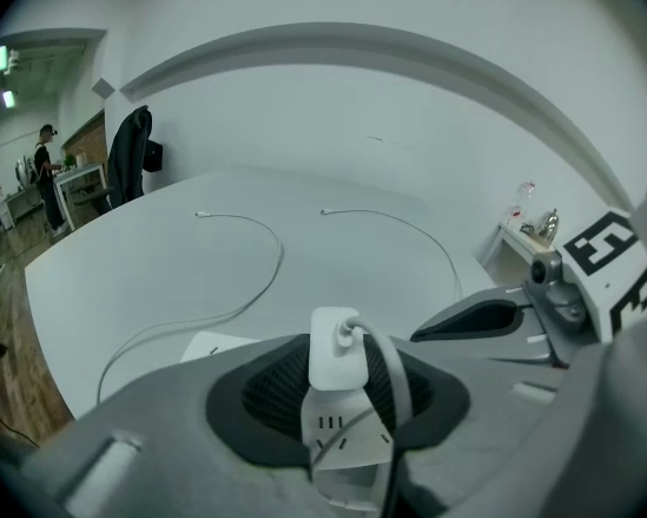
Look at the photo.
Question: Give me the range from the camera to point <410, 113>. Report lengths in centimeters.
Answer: Around 65.7 cm

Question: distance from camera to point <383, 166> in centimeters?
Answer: Around 84.3 cm

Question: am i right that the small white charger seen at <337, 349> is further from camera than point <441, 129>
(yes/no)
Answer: No

